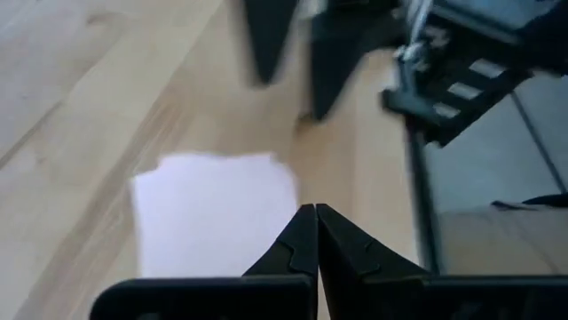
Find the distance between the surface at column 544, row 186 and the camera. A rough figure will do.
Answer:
1501 mm
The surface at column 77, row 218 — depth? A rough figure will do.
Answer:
134 mm
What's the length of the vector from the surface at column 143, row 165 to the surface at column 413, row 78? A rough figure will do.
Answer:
267 mm
